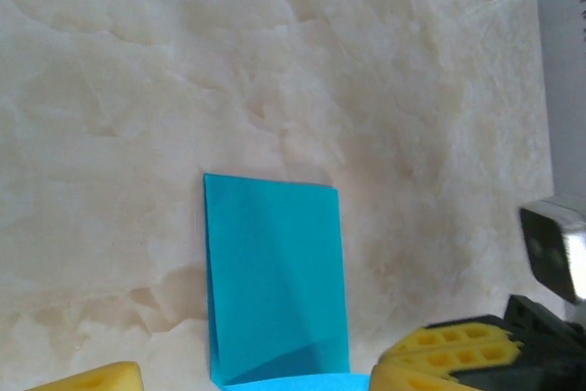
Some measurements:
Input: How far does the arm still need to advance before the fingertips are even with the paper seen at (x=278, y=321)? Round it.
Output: about 10 centimeters
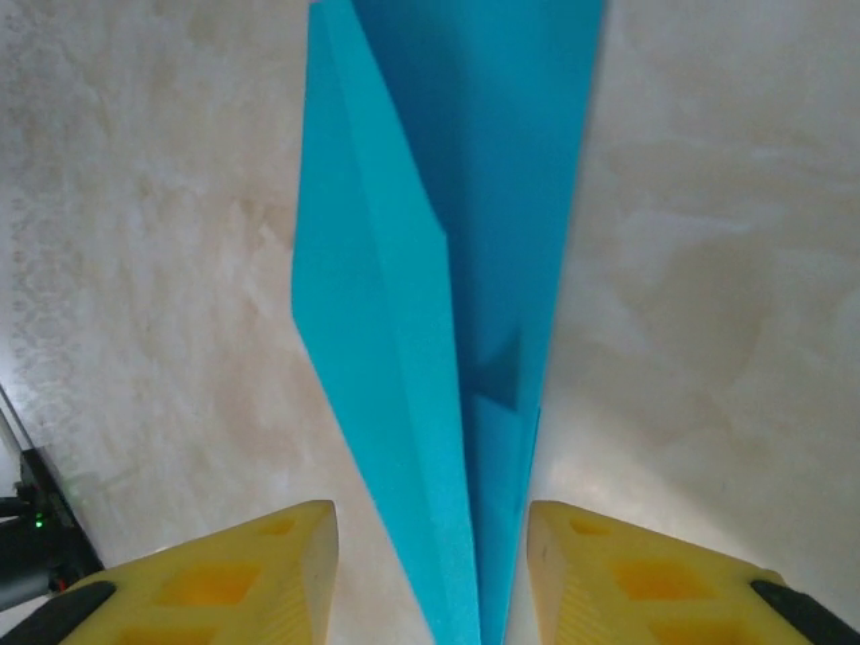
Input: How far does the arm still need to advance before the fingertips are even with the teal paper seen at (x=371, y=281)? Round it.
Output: about 7 centimeters
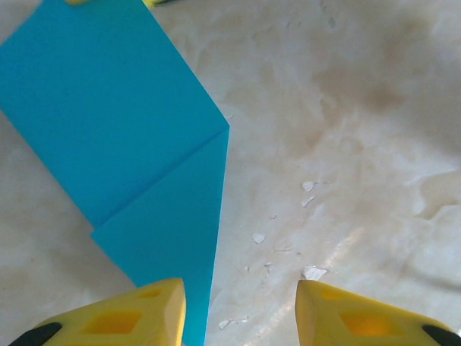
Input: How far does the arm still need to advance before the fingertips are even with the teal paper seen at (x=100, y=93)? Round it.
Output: about 7 centimeters
